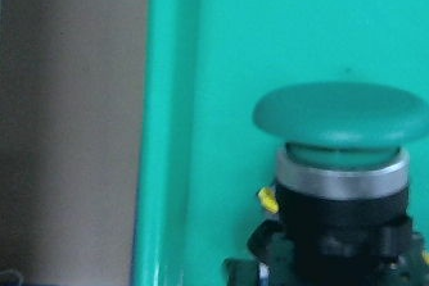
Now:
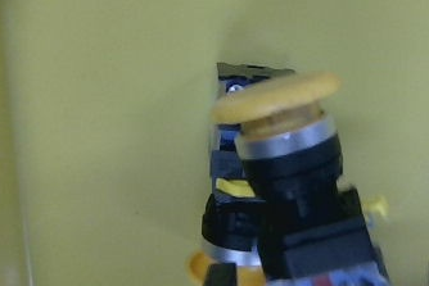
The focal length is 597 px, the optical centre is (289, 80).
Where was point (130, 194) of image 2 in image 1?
out of view
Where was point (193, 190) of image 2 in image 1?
out of view
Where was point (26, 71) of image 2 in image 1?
out of view
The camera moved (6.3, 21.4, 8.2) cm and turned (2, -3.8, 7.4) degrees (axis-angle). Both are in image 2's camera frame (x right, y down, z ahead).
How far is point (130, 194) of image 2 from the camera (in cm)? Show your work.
Same point in image 1: out of view, so can't triangulate
Estimated depth ≈ 22.8 cm
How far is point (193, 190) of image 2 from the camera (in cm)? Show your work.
Same point in image 1: out of view, so can't triangulate
Estimated depth ≈ 23.1 cm
